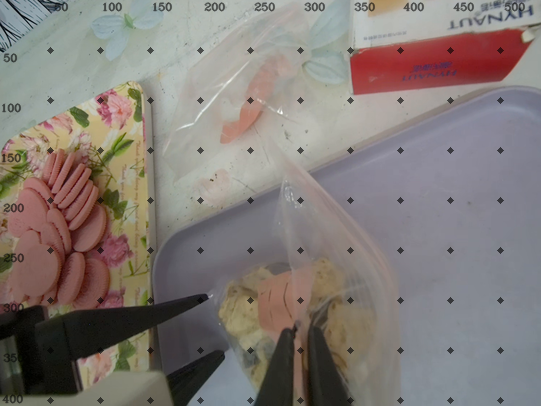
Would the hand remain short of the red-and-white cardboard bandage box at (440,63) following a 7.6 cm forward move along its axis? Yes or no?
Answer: Yes.
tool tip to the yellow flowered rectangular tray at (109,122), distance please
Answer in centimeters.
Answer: 30.7 cm.
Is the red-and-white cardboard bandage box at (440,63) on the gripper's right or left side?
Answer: Right.
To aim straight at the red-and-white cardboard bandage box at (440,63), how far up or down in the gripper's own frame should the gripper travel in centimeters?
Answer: Up: 9.1 cm.
